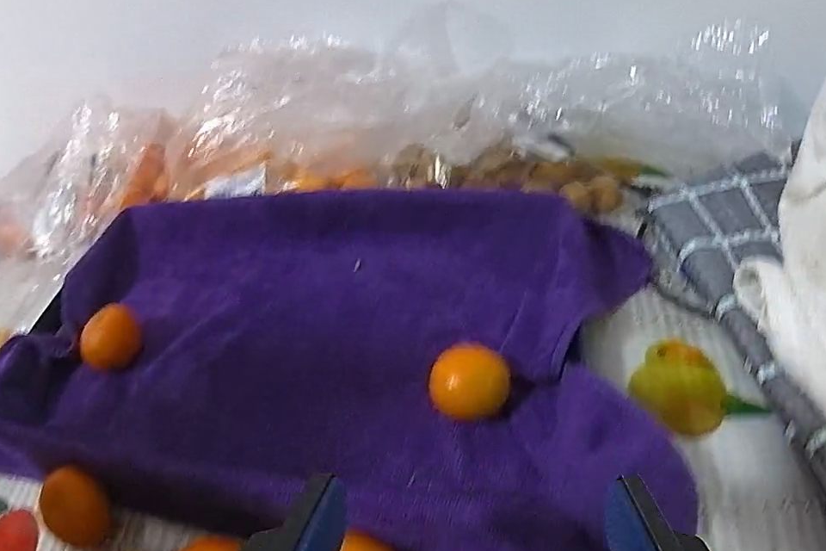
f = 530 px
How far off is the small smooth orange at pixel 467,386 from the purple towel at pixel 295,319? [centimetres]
About 12.2 cm.

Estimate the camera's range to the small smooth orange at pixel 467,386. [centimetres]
About 22.3 cm.

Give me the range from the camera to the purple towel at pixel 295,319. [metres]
About 0.288 m.

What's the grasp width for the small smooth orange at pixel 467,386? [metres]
About 0.035 m.

